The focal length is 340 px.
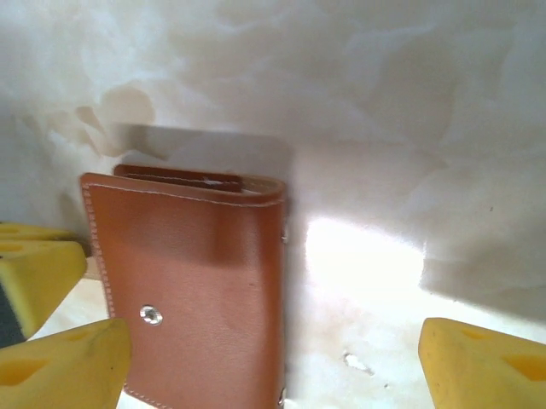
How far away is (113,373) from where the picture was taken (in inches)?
3.36

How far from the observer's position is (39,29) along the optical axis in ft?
0.420

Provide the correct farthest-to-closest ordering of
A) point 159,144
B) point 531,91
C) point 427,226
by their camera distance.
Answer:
1. point 159,144
2. point 427,226
3. point 531,91

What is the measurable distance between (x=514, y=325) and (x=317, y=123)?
8.4 centimetres

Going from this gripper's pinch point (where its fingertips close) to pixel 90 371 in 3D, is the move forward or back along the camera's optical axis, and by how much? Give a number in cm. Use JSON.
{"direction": "back", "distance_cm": 1.8}

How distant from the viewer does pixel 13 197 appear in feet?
0.574

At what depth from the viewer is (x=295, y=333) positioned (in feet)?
0.437

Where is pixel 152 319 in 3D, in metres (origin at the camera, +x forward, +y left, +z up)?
(0.130, 0.047, -0.043)

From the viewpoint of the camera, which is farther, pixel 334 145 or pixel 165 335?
pixel 165 335

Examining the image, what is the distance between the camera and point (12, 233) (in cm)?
15.1

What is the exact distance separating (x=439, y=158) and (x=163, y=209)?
84 mm

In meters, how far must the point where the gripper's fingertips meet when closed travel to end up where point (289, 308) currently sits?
0.037

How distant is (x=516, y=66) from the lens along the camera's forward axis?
0.077m

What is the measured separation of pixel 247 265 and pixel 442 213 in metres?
0.060

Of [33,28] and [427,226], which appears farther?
[33,28]

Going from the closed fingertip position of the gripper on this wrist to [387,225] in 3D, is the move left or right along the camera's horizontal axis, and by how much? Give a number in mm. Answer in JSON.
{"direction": "right", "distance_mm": 35}

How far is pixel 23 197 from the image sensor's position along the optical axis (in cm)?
17.1

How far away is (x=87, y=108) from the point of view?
133mm

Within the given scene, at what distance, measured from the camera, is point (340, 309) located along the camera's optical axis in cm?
12.1

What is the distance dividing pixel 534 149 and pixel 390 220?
40mm

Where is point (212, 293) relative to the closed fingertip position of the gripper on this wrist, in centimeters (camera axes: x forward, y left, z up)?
(2.1, 2.1, 0.6)

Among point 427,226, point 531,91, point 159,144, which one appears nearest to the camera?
point 531,91

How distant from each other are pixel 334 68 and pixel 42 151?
0.452ft

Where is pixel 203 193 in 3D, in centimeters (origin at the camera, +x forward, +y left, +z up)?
(10.3, 2.1, 0.4)

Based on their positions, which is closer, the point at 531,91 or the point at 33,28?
the point at 531,91

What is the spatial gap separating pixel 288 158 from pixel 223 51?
0.128 feet

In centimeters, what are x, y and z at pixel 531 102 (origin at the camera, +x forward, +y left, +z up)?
(7.9, -6.1, 2.5)
